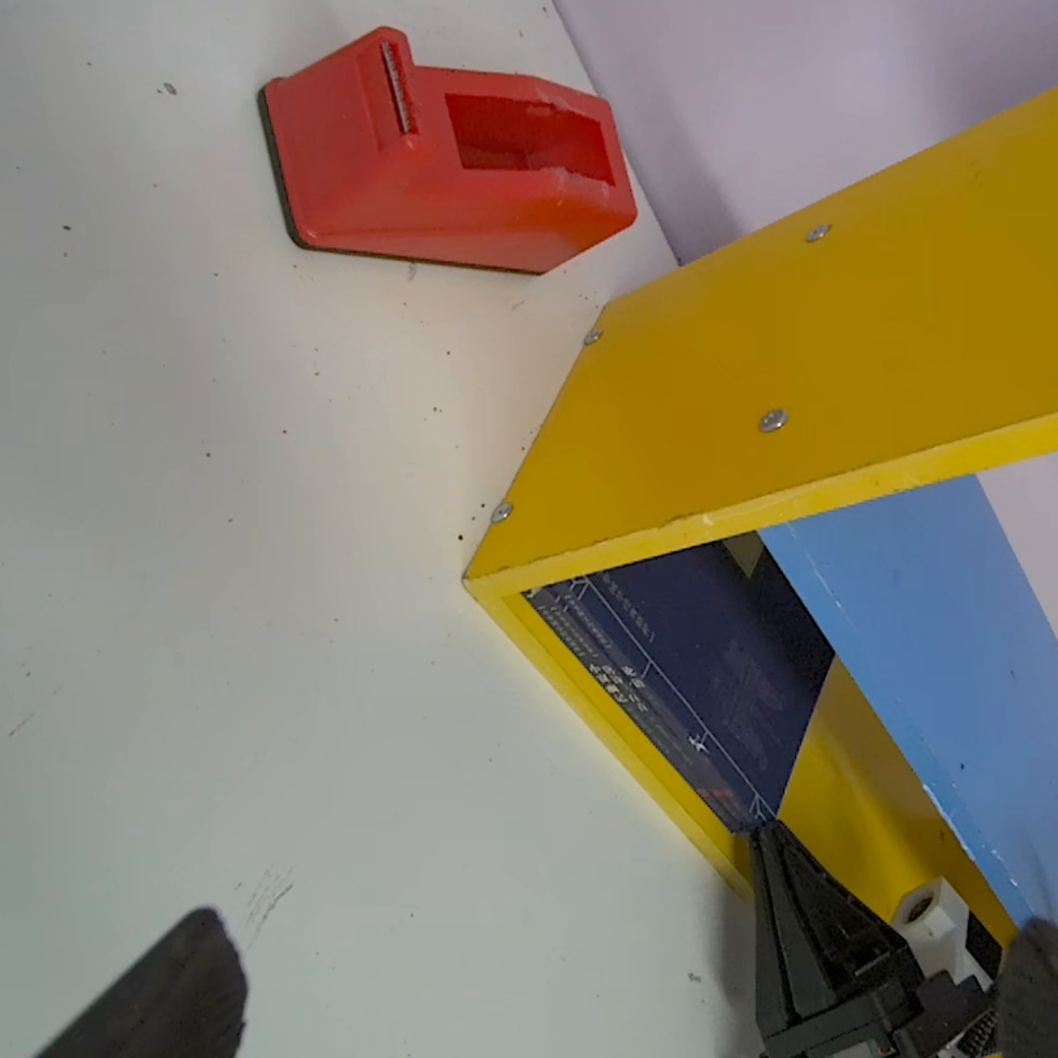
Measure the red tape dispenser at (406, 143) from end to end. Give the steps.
Actual span ≈ 15.8 cm
Edges: (266, 129), (624, 167)
Span in the image = √((624 − 266)² + (167 − 129)²) = 360 px
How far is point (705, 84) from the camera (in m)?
0.57
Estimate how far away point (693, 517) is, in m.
0.30
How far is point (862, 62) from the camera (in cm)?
53.0
